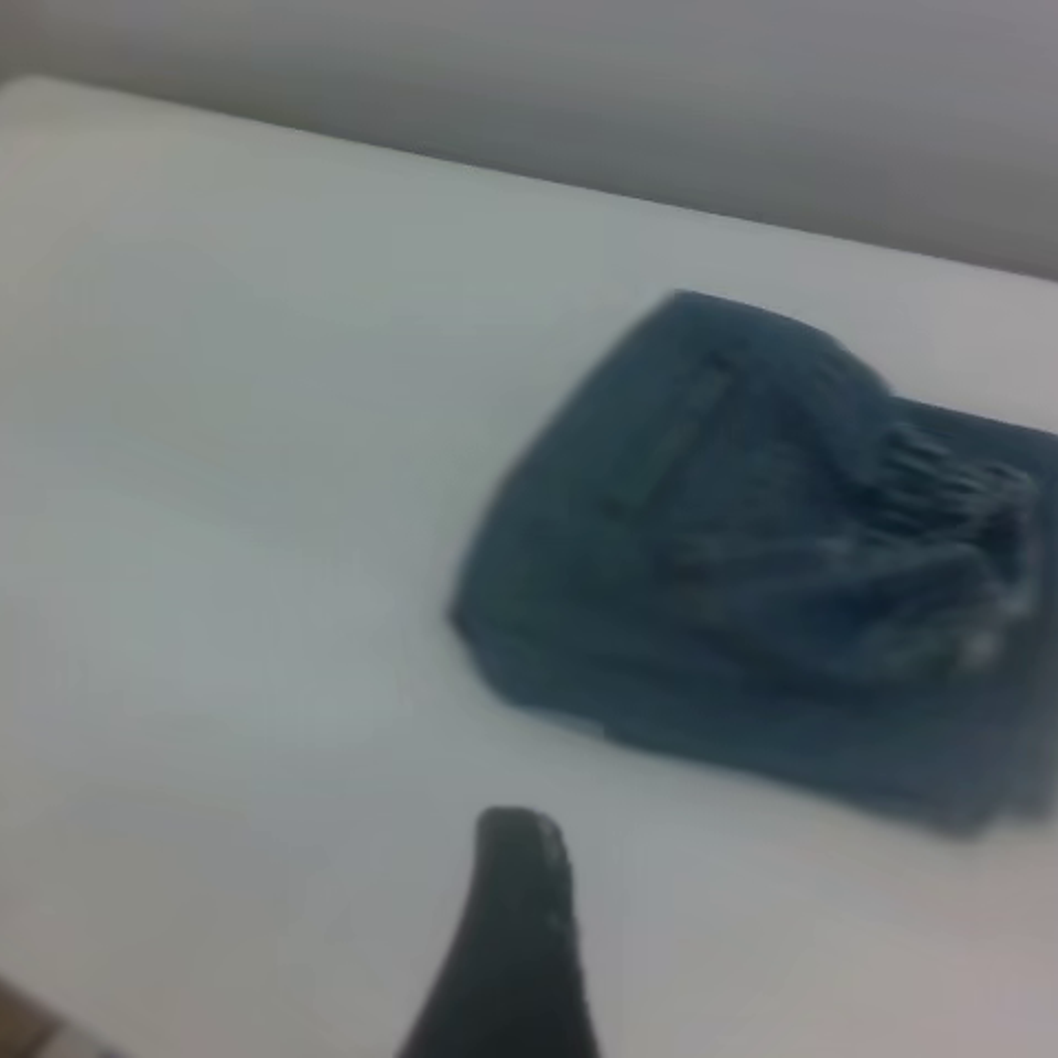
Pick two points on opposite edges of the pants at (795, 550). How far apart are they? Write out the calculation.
True size ~ 20.8 cm
Opposite edges: (733, 768), (851, 355)
Size in the image = sqrt((851 - 733)**2 + (768 - 355)**2) = 430 px
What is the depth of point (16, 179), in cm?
99.1
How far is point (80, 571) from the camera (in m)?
0.731
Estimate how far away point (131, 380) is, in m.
0.828
